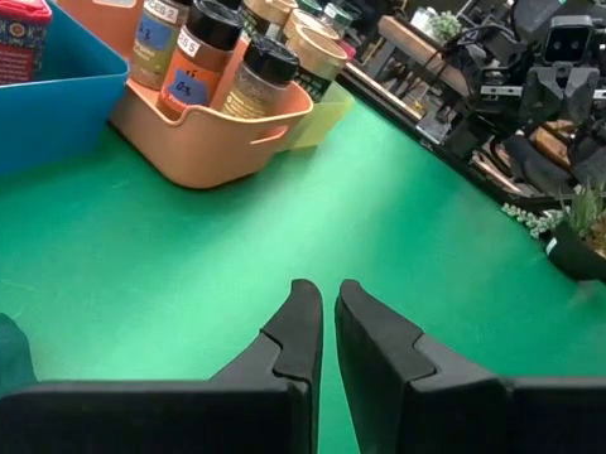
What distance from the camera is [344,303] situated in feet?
0.297

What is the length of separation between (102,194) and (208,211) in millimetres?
78

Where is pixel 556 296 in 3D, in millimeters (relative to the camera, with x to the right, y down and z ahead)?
(362, 101, 595)

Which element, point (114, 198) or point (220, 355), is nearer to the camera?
point (220, 355)

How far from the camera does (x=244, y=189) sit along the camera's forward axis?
0.365 m

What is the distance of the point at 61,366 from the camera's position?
184mm

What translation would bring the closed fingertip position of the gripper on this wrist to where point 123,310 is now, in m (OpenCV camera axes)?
(-0.103, 0.025, 0.107)

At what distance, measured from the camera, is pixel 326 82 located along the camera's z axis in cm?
43.2

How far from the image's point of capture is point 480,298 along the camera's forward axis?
1.522ft

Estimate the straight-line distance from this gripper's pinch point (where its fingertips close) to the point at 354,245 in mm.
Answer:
293

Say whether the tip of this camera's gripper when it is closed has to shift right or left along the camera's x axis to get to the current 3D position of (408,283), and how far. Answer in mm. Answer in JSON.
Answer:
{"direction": "right", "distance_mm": 97}

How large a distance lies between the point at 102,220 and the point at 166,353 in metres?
0.101

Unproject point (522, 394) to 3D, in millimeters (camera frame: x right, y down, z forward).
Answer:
(19, 14, 36)

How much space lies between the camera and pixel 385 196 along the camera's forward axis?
1.725ft

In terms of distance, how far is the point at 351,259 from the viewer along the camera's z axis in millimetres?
377

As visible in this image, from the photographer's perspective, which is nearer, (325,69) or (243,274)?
(243,274)

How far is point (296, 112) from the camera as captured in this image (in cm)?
37.9

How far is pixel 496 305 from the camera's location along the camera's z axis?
0.474 metres

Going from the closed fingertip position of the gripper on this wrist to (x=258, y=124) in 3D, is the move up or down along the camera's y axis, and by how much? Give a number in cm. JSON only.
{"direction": "up", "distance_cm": 9.5}

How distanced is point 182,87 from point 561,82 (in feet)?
1.422

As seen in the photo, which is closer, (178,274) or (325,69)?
(178,274)

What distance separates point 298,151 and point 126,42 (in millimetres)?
211

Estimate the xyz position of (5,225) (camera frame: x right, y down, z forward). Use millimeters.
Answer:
(-165, -1, 218)

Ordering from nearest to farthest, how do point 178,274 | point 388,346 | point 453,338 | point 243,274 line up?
point 388,346, point 178,274, point 243,274, point 453,338

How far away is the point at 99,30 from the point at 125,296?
0.271 m

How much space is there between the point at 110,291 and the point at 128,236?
47 millimetres

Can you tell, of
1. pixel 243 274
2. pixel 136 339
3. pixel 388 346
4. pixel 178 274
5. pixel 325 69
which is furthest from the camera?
pixel 325 69
